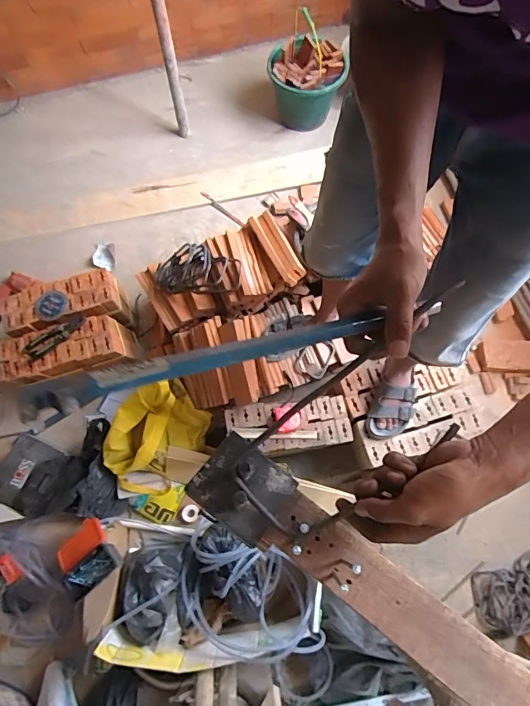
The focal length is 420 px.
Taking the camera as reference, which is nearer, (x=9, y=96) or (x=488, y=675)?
(x=488, y=675)

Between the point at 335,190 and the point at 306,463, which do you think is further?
the point at 306,463

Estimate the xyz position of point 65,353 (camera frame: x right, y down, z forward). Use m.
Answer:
(-0.580, 0.001, 1.212)

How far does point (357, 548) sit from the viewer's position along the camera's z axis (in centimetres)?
42.2

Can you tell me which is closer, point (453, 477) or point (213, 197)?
point (453, 477)

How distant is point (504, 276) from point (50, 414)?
1.355 metres

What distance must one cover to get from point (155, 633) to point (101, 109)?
1864 mm

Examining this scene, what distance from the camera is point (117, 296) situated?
1.307 m

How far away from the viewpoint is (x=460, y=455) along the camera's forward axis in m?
0.349

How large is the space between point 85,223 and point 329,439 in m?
1.220

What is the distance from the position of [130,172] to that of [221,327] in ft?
2.911

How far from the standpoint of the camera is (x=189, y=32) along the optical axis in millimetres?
1716

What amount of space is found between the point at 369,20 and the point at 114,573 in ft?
4.130

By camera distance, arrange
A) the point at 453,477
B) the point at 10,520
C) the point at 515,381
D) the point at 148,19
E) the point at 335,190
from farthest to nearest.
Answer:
the point at 148,19, the point at 515,381, the point at 10,520, the point at 335,190, the point at 453,477

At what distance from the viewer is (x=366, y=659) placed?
1020 mm

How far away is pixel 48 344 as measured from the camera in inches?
48.24

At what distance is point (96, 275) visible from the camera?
1297mm

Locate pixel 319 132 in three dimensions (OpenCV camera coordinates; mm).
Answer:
(219, -893, 1683)

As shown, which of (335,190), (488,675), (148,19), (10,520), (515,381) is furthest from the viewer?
(148,19)

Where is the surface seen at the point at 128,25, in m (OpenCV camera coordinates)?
(-0.527, -1.265, 1.608)

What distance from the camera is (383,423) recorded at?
1140mm

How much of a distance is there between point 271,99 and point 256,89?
0.087 metres

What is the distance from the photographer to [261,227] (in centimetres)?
124.7
